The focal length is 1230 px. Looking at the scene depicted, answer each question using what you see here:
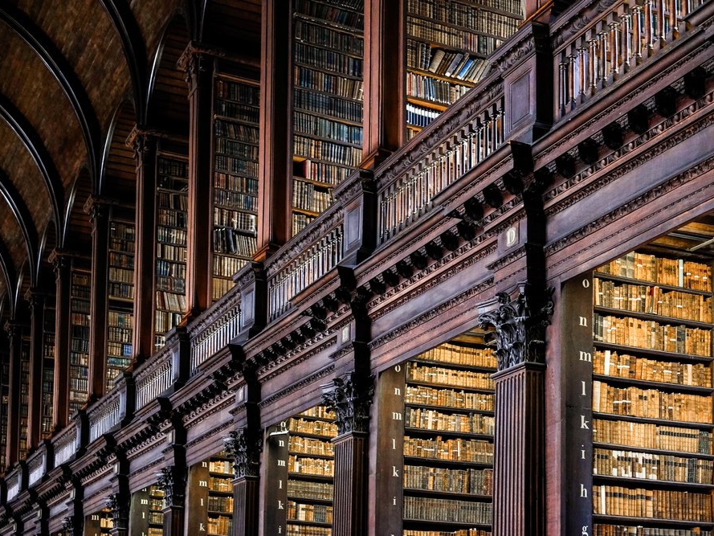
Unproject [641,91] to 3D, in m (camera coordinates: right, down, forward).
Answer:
(1.24, -0.77, 5.38)

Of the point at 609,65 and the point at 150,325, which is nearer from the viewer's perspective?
the point at 609,65

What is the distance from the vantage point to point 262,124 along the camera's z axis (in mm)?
10679

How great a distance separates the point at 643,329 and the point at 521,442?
158 cm

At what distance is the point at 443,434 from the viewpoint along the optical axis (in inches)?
332

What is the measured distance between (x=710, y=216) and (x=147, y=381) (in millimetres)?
7546

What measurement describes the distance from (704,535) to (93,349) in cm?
1086

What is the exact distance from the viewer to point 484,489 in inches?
334

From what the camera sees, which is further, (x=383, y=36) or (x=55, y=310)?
(x=55, y=310)

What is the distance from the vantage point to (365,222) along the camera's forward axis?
8234 millimetres

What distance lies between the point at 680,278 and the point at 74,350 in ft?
44.2

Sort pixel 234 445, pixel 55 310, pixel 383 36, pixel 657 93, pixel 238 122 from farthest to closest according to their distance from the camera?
1. pixel 55 310
2. pixel 238 122
3. pixel 234 445
4. pixel 383 36
5. pixel 657 93

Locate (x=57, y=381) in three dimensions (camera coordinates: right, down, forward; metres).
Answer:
(-4.52, 1.71, 18.63)

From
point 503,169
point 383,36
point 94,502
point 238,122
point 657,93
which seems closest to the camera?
point 657,93

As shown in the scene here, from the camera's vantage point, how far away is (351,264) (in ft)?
26.9

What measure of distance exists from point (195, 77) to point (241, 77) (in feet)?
1.58

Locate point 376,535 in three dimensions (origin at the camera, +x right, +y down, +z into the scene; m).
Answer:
(0.12, 1.68, 7.74)

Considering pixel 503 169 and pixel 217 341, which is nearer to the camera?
pixel 503 169

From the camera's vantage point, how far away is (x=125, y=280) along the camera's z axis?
679 inches

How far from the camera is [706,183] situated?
514 centimetres

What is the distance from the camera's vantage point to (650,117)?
17.8ft

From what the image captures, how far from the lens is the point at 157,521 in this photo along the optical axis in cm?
1448

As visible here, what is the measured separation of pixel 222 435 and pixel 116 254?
6770mm
